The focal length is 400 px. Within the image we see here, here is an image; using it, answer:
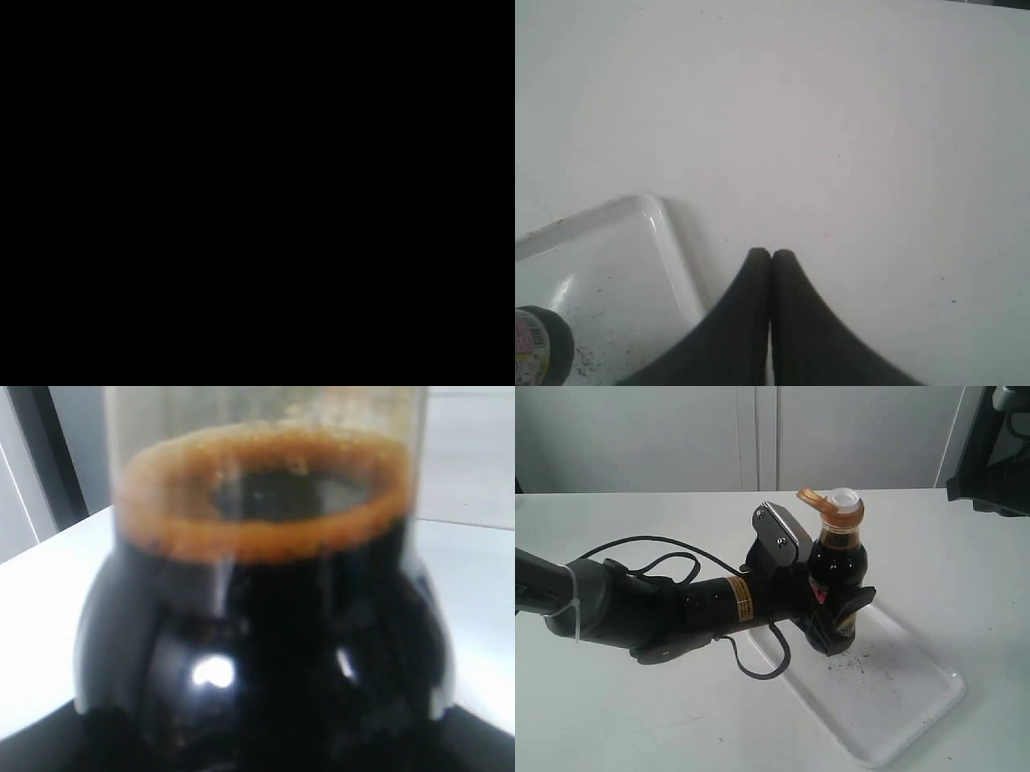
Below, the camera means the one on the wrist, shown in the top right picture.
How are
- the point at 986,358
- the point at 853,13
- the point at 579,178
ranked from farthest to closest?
the point at 853,13, the point at 579,178, the point at 986,358

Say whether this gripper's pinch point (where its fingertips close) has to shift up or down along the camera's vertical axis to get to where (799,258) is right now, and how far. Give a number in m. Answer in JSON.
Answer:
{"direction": "down", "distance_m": 0.038}

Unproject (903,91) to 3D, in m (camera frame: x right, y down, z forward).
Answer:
(0.136, -0.089, 0.412)

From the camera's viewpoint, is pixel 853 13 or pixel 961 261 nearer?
pixel 961 261

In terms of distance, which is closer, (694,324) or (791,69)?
(694,324)

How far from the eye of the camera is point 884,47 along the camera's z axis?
437mm

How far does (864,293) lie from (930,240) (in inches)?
2.96

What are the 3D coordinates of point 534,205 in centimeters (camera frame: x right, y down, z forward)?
(-21.4, 2.6, 36.3)

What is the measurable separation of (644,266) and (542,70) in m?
0.254

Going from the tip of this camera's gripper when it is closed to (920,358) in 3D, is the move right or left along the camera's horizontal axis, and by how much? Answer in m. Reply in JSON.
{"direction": "right", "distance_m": 0.114}

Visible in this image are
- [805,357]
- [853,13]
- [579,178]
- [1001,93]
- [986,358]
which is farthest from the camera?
[853,13]

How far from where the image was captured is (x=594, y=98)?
16.31 inches

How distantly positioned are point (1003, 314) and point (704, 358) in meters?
0.329

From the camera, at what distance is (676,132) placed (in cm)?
39.5

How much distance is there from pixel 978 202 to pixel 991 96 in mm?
122

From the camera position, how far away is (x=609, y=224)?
352 millimetres

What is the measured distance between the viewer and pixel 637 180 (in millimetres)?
373

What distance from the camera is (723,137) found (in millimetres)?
391

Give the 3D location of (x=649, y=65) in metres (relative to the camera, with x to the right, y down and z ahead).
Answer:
(-0.132, -0.120, 0.432)

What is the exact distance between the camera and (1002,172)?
1.218 feet

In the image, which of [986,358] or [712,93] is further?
[712,93]

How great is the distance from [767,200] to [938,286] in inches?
6.28

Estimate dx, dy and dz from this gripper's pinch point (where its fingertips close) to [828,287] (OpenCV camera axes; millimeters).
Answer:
(48, 59, 208)

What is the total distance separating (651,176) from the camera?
1.229 ft

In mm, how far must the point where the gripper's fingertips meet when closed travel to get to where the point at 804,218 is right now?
236

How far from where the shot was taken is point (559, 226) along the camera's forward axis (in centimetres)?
34.5

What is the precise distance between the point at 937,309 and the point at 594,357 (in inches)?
10.63
